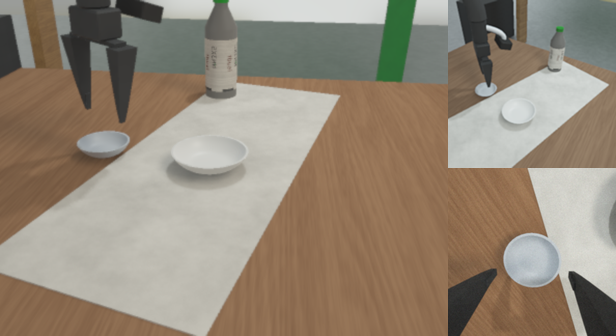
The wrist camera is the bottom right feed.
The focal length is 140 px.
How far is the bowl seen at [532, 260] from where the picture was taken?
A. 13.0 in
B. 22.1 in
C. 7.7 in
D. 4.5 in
C

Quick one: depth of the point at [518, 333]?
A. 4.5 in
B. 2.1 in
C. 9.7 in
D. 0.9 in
C

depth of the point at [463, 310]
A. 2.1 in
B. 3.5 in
B

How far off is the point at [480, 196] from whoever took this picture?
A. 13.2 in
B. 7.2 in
B

